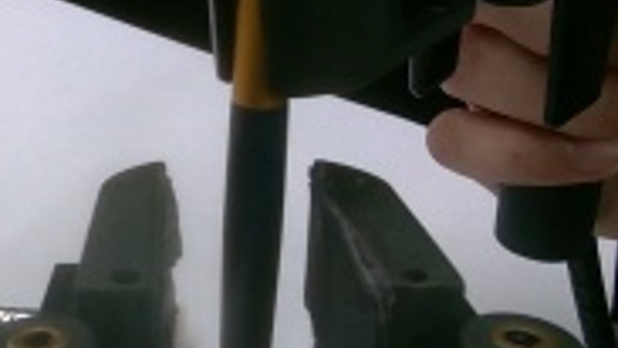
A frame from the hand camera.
distance from camera to the point at column 254, row 336: 95 millimeters
relative depth the point at column 217, row 295 wrt the point at column 332, row 184: 231 millimeters
the point at column 157, row 217 camera range: 89 millimeters
the point at column 265, row 136 distance to camera: 80 millimeters
the point at column 42, row 92 vs the point at column 109, row 211 nearer: the point at column 109, row 211
